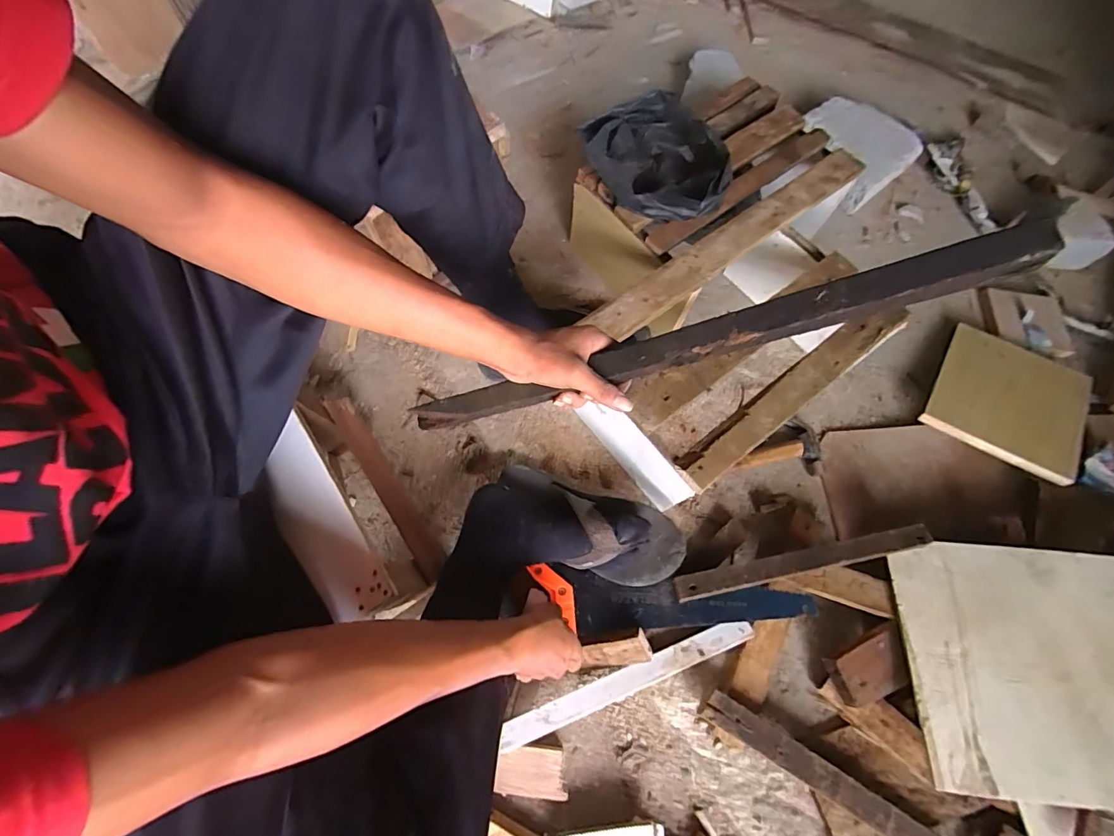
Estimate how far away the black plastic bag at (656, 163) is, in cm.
64.5
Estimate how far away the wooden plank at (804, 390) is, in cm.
57.7
